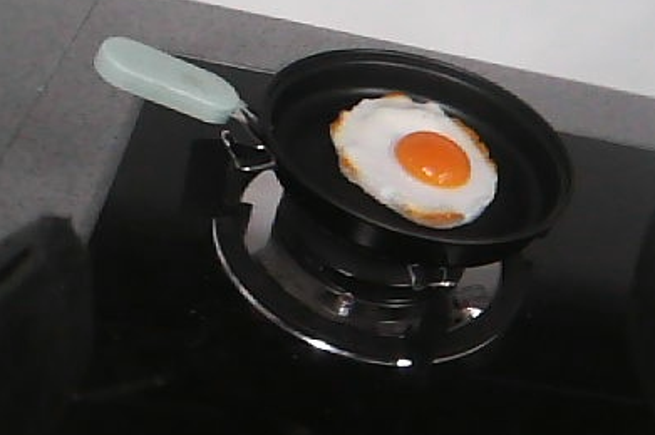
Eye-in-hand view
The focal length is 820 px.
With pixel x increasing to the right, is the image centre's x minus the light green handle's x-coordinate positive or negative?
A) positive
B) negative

A)

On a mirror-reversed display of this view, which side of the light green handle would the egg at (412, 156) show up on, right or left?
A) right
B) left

B)

